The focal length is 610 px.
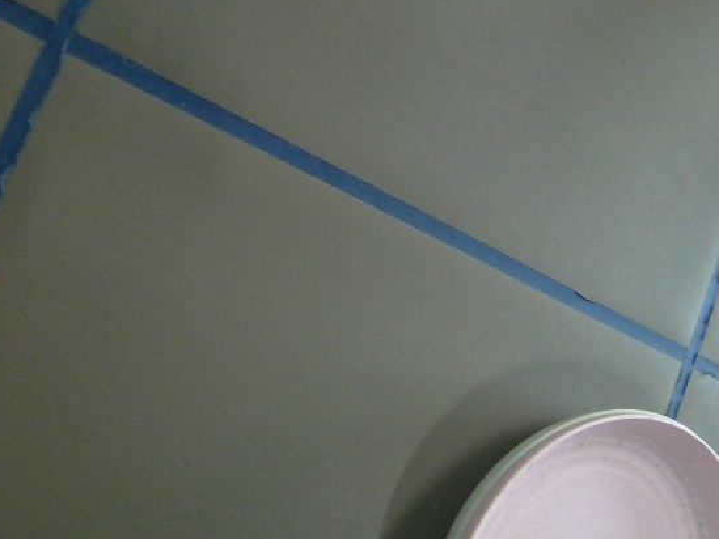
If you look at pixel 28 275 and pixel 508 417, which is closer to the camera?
pixel 28 275

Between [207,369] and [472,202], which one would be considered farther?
[472,202]

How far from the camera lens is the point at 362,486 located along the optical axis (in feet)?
1.010

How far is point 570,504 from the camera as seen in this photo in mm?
343

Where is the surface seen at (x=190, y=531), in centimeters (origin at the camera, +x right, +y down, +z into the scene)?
(-7.8, 12.1, 28.0)

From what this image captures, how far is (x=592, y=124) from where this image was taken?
0.360m

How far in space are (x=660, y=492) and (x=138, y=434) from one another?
300 millimetres

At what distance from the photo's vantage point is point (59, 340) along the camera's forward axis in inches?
10.28

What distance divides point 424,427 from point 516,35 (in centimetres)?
22.0

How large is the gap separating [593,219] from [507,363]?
0.337 feet

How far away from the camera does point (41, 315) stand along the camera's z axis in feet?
0.851

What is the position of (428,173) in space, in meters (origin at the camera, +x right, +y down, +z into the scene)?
(0.037, -0.051, 0.320)

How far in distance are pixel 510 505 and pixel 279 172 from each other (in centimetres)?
21.4

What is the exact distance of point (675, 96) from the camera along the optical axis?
0.380m

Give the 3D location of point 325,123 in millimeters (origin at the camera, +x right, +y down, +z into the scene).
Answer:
(-17, -72, 301)

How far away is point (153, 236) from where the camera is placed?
0.897 ft

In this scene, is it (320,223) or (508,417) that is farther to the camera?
(508,417)

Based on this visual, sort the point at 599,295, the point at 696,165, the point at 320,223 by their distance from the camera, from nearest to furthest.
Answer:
1. the point at 320,223
2. the point at 599,295
3. the point at 696,165

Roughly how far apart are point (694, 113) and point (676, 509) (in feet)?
0.812

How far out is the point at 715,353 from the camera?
1.292 feet

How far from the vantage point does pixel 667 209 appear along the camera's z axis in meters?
0.380

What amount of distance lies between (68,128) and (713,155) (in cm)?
37.7

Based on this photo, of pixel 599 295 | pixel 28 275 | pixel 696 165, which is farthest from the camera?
pixel 696 165
